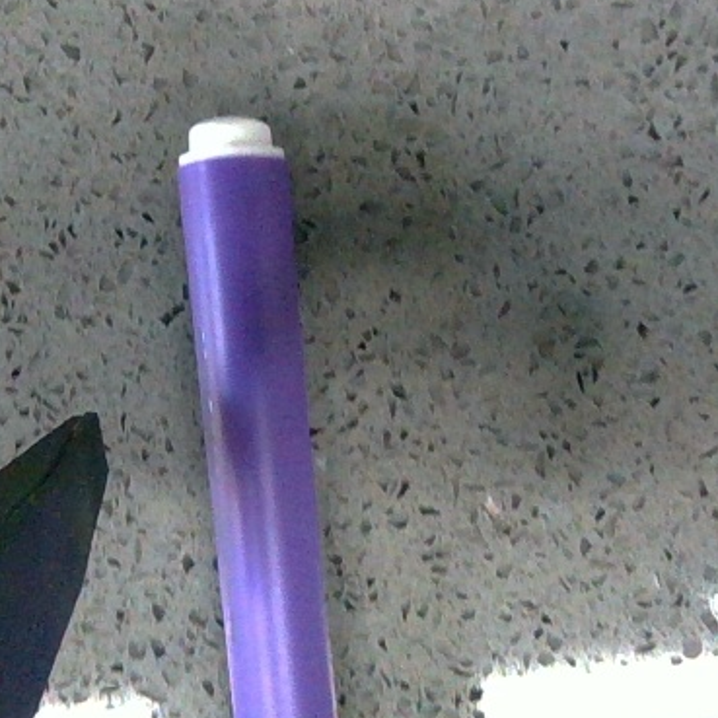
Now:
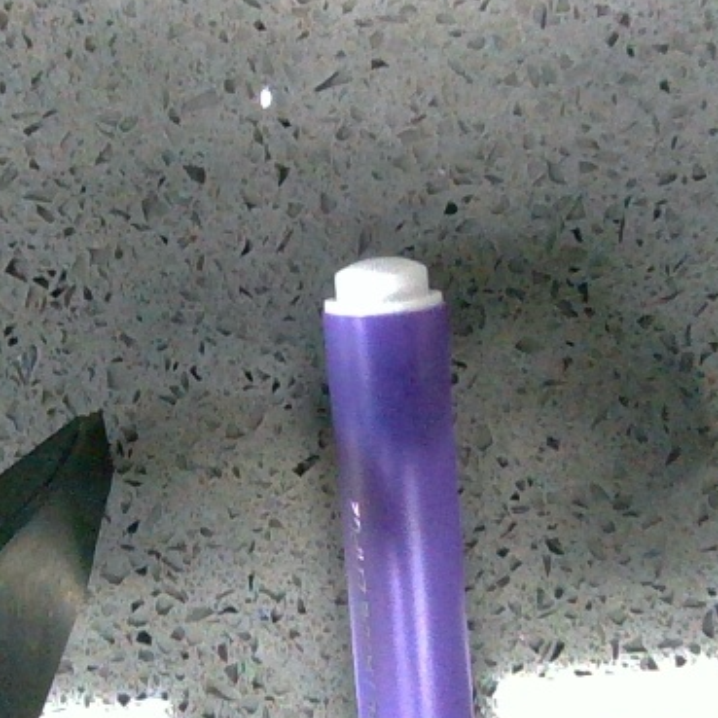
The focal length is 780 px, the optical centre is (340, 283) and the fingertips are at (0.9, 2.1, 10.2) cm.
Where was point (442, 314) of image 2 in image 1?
[283, 164]
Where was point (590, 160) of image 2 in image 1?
[424, 41]
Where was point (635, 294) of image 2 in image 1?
[467, 162]
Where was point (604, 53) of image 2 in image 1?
out of view
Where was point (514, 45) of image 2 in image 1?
out of view
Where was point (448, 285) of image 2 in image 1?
[298, 152]
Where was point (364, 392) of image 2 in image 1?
[207, 231]
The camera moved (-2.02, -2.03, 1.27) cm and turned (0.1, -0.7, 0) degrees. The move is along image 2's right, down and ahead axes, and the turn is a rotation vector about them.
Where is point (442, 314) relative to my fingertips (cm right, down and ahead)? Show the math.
Match in image 1: (283, 164)
Lens distortion: small
Without the rotation = (283, 164) rotated by (-0.1, 0.7, 0) degrees = (293, 165)
Disparity in x = 293 - 442 = -149 px
Pixels from centre = 293 - 340 = -47 px
Depth = (focal length * move right - pixels from centre * move ahead) / disparity = (780 * (-2.02) - (-47) * 1.27) / (-149) = (-1575.6 - (-59.69)) / (-149) = -1515.91 / (-149) = 10.2 cm
Right of the camera = (x - centre x) * depth / focal length = (442 - 340) * 10.2 / 780 = 1.3 cm
Down from the camera = (y - centre y) * depth / focal length = (314 - 283) * 10.2 / 780 = 0.4 cm
From the fingertips = (right, down, depth) - fingertips = (1.3, 0.4, 10.2) - (0.9, 2.1, 10.2) = (0.4, -1.7, 0.0) cm
Between the fingers? maybe
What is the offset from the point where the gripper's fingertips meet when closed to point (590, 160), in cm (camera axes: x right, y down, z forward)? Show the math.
Match in image 1: (424, 41)
Lens distortion: small
Without the rotation = (424, 41) rotated by (-0.1, 0.7, 0) degrees = (434, 42)
Disparity in x = 434 - 590 = -156 px
Pixels from centre = 434 - 340 = 94 px
Depth = (focal length * move right - pixels from centre * move ahead) / disparity = (780 * (-2.02) - 94 * 1.27) / (-156) = (-1575.6 - 119.38) / (-156) = -1694.98 / (-156) = 10.9 cm
Right of the camera = (x - centre x) * depth / focal length = (590 - 340) * 10.9 / 780 = 3.5 cm
Down from the camera = (y - centre y) * depth / focal length = (160 - 283) * 10.9 / 780 = -1.7 cm
From the fingertips = (right, down, depth) - fingertips = (3.5, -1.7, 10.9) - (0.9, 2.1, 10.2) = (2.6, -3.8, 0.7) cm
Between the fingers? no
